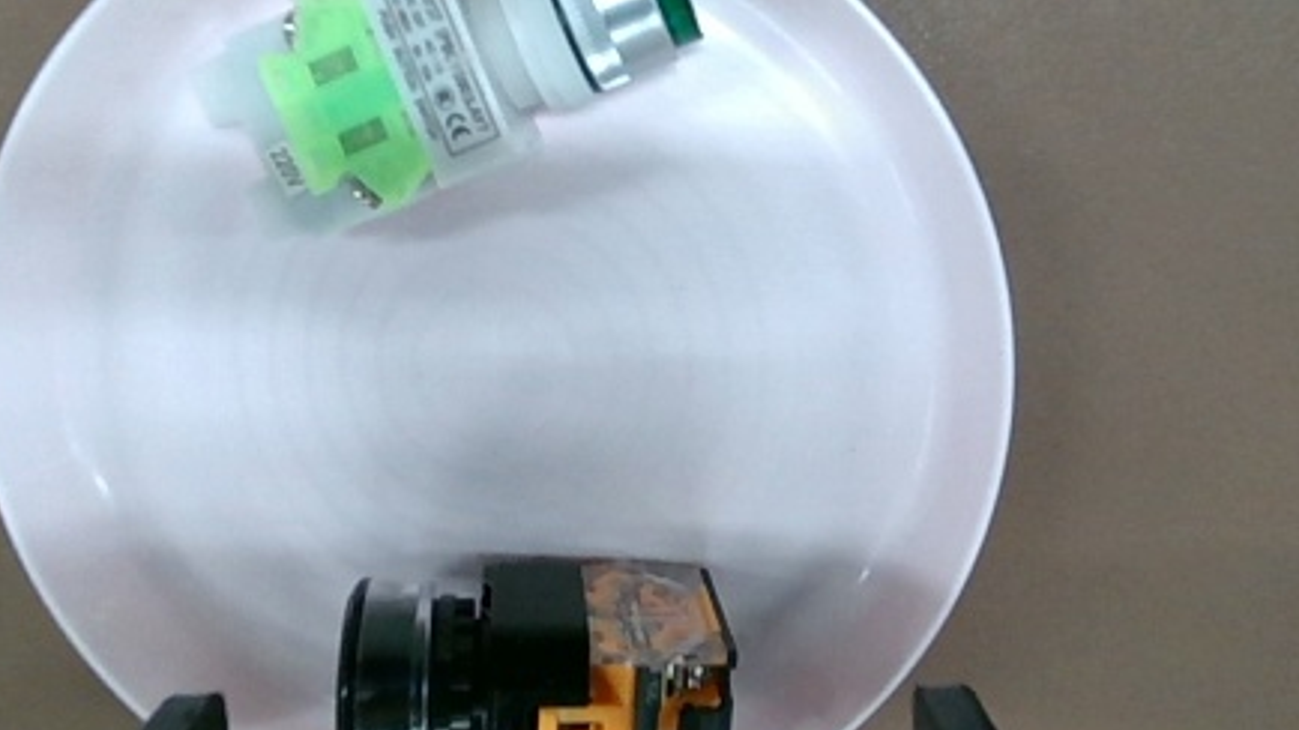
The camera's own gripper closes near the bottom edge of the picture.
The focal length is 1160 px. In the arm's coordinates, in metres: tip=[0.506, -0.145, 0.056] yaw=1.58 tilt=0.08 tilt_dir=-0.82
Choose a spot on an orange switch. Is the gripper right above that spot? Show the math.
Orange switch: pixel (537, 677)
Spot straight below the gripper: (603, 557)
Error right in the picture ≈ -0.009 m
Error up in the picture ≈ -0.011 m
Picture right, in the arm's axes = (cos(yaw), sin(yaw)) = (cos(1.58), sin(1.58)) = (-0.009, 1.000)
Picture up, in the arm's axes = (-sin(yaw), cos(yaw)) = (-1.000, -0.009)
Move = error right × picture right + error up × picture up = -0.009 × (-0.009, 1.000) + (-0.011) × (-1.000, -0.009) = (0.011, -0.009) m
New position = tip + move = (0.506, -0.145) + (0.011, -0.009) = (0.517, -0.154) m
Distance to move = √(0.011² + (-0.009)²) = 0.014 m
Lined up (within 0.02 m)? 0.014 < 0.02, so yes
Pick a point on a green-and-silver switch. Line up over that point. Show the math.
Green-and-silver switch: pixel (447, 73)
Spot straight below the gripper: (603, 557)
Error right in the picture ≈ -0.020 m
Error up in the picture ≈ 0.089 m
Picture right, in the arm's axes = (cos(yaw), sin(yaw)) = (cos(1.58), sin(1.58)) = (-0.009, 1.000)
Picture up, in the arm's axes = (-sin(yaw), cos(yaw)) = (-1.000, -0.009)
Move = error right × picture right + error up × picture up = -0.020 × (-0.009, 1.000) + 0.089 × (-1.000, -0.009) = (-0.089, -0.021) m
New position = tip + move = (0.506, -0.145) + (-0.089, -0.021) = (0.417, -0.166) m
Distance to move = √((-0.089)² + (-0.021)²) = 0.091 m
Lined up to begin with (within 0.02 m)? 0.091 ≥ 0.02, so no
